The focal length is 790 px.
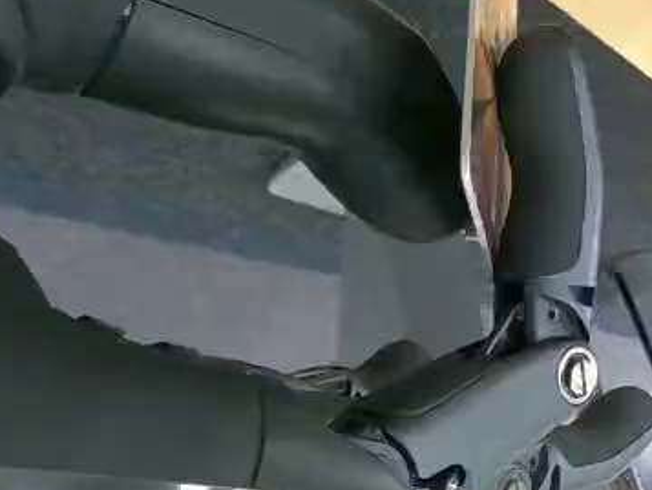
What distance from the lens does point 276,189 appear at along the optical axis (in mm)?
1591

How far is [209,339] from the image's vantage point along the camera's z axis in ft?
6.810

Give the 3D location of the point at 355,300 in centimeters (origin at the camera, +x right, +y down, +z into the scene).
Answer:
(5.4, 9.2, 134.1)

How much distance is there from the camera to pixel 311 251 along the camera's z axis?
6.021ft

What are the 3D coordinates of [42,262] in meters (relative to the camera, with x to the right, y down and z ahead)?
(-0.543, 0.032, 1.713)

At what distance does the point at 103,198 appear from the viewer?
157.3 cm

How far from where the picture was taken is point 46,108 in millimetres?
1366

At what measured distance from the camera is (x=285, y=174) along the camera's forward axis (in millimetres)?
1538

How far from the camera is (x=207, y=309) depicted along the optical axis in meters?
1.967

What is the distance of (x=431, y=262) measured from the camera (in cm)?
134.4

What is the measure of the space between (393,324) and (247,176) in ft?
1.604

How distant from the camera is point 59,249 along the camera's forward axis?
1683 millimetres

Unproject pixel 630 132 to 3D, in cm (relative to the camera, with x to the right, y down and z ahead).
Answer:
(68.3, -25.3, 168.2)
